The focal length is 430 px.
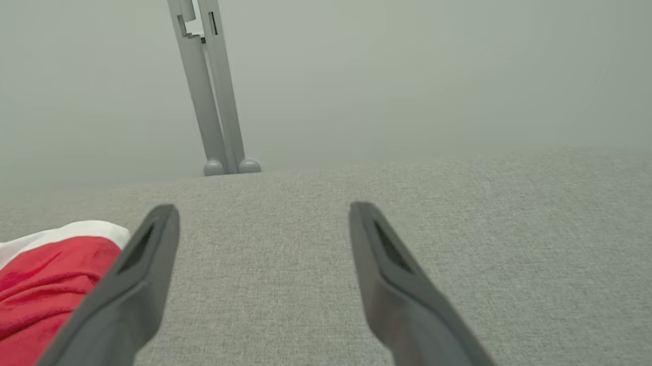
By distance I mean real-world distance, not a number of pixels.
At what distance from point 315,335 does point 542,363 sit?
124 mm

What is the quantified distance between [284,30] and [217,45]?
11.0 cm

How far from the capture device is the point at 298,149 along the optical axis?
2.526ft

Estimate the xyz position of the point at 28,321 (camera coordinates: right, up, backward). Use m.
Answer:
(-0.182, -0.087, -0.238)

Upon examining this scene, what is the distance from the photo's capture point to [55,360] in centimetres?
6.0

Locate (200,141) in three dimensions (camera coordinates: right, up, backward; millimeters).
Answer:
(-229, 76, -768)

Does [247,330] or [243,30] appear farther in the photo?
[243,30]

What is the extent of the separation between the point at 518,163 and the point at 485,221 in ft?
0.39

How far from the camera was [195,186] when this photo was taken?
45.8cm

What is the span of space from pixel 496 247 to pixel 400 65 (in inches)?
16.85

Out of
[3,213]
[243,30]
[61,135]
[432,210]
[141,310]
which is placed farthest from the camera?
[61,135]

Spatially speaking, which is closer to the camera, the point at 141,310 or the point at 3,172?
the point at 141,310

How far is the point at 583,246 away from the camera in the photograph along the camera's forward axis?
0.34 metres

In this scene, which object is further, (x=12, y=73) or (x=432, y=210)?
(x=12, y=73)

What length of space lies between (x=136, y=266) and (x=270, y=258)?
0.26 m

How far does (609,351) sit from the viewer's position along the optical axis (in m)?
0.26

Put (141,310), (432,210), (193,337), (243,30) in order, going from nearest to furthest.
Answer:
1. (141,310)
2. (193,337)
3. (432,210)
4. (243,30)

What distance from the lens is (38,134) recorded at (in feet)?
2.44

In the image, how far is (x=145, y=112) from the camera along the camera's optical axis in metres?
0.73

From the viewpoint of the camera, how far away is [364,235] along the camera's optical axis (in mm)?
100

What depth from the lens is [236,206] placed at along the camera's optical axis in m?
0.41

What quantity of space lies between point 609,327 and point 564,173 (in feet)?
0.62

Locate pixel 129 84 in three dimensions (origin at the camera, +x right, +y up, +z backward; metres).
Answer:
(-0.339, 0.172, -0.707)
